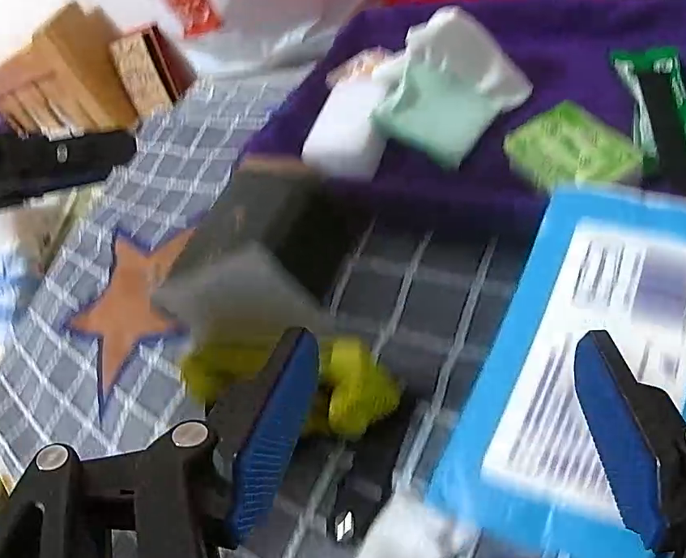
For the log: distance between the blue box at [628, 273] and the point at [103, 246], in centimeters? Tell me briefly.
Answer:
Roughly 46.1cm.
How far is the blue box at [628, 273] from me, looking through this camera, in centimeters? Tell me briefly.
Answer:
About 17.5cm.
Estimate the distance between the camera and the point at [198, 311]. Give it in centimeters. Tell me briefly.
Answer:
Roughly 22.4cm from the viewpoint.
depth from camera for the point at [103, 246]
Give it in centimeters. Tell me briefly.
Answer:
Looks like 46.5cm.
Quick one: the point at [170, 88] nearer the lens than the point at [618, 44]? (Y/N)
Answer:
N
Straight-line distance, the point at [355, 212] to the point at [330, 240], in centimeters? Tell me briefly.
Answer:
Estimated: 2.6cm.
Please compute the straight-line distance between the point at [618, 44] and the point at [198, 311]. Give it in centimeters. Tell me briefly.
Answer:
34.6cm
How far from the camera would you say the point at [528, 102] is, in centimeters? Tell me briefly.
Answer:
I'd say 32.1cm.
